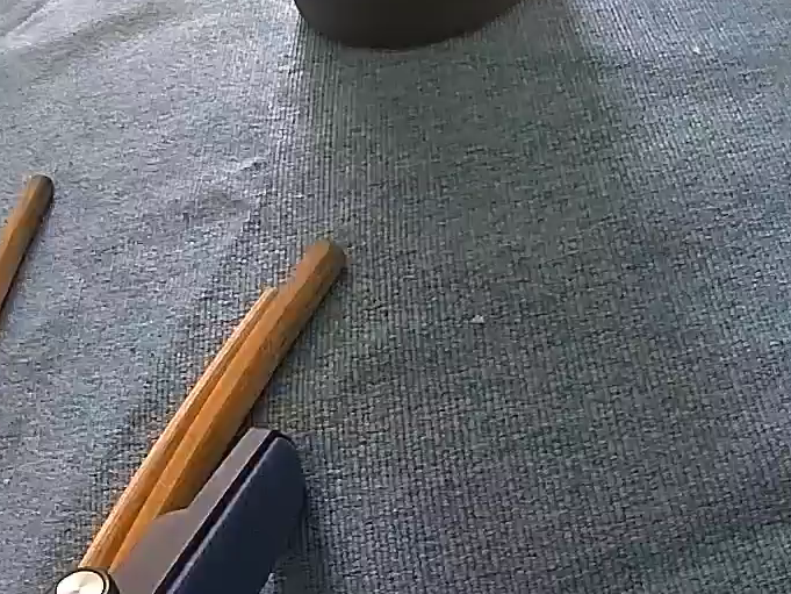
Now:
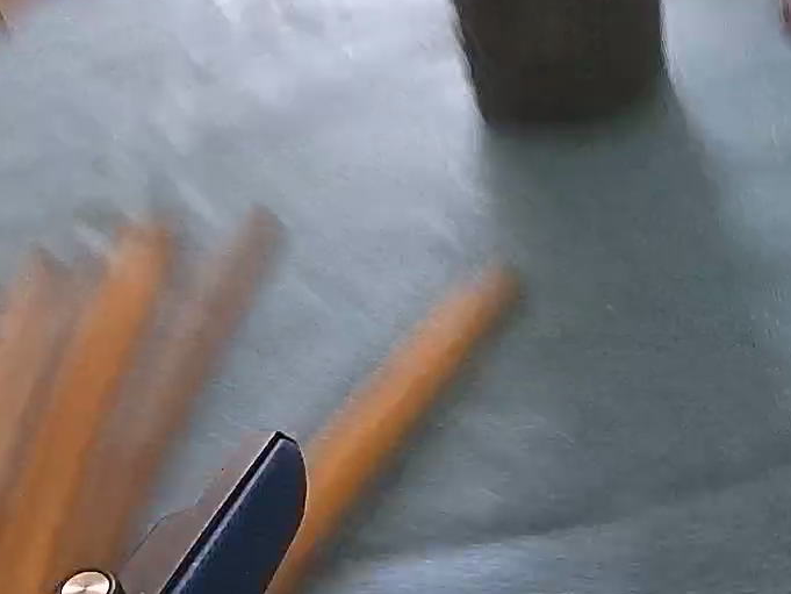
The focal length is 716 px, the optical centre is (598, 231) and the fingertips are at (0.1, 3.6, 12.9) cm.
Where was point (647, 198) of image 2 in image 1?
[523, 136]
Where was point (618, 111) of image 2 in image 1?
[489, 24]
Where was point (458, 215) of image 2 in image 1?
[272, 173]
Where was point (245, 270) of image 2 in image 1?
[15, 258]
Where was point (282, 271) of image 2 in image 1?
[56, 259]
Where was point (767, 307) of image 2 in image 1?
[691, 292]
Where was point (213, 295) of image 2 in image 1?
out of view
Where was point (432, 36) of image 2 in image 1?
out of view
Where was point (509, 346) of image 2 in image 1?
[329, 360]
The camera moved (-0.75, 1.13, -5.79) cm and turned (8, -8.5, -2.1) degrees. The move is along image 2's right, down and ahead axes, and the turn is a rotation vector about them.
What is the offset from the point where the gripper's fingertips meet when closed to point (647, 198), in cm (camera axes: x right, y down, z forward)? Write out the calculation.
Match in image 1: (523, 136)
Lens distortion: small
Without the rotation = (523, 136) rotated by (-8, 8.5, 2.1) degrees = (632, 236)
Parallax in y = 236 − 198 = 38 px
Pixels from centre = 236 − 231 = 5 px
Depth = (focal length × move down − pixels from centre × move ahead) ÷ parallax = (716 × 1.13 − 5 × (-5.79)) ÷ 38 = (809.08 − (-28.95)) ÷ 38 = 838.03 ÷ 38 = 22.1 cm
Right of the camera = (x − centre x) × depth ÷ focal length = (647 − 598) × 22.1 ÷ 716 = 1.5 cm
Down from the camera = (y − centre y) × depth ÷ focal length = (198 − 231) × 22.1 ÷ 716 = -1.0 cm
Offset = (right, down, depth) − fingertips = (1.5, -1.0, 22.1) − (0.1, 3.6, 12.9) = (1.4, -4.6, 9.2) cm
Is that point where the fingertips would close? no
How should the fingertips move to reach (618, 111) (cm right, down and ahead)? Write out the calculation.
Match in image 1: (489, 24)
Lens distortion: too large to triangulate
Depth by eye ≈ 24.7 cm
Right of the camera = (x − centre x) × depth ÷ focal length = (618 − 598) × 24.7 ÷ 716 = 0.7 cm
Down from the camera = (y − centre y) × depth ÷ focal length = (111 − 231) × 24.7 ÷ 716 = -4.1 cm
Offset = (right, down, depth) − fingertips = (0.7, -4.1, 24.7) − (0.1, 3.6, 12.9) = (0.6, -7.7, 11.8) cm
Is that point where the fingertips would close? no
